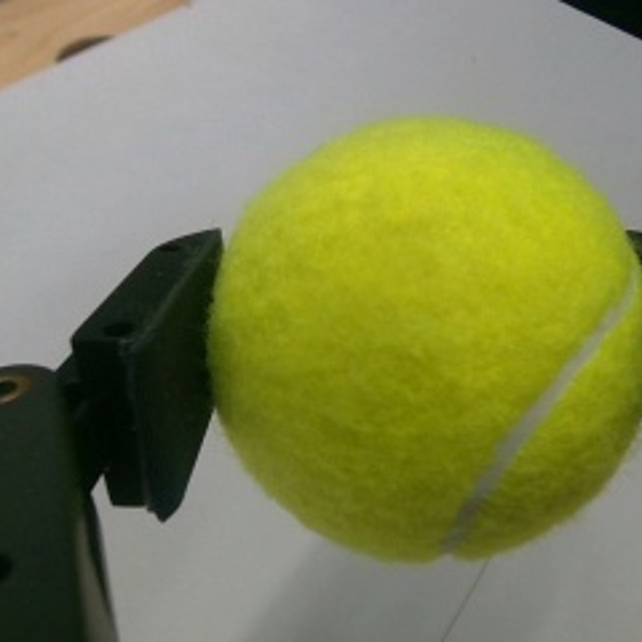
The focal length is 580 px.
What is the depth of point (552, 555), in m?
0.19
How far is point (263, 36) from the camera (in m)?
0.34
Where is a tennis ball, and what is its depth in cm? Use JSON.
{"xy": [432, 316], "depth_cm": 5.4}
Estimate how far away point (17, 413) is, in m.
0.07
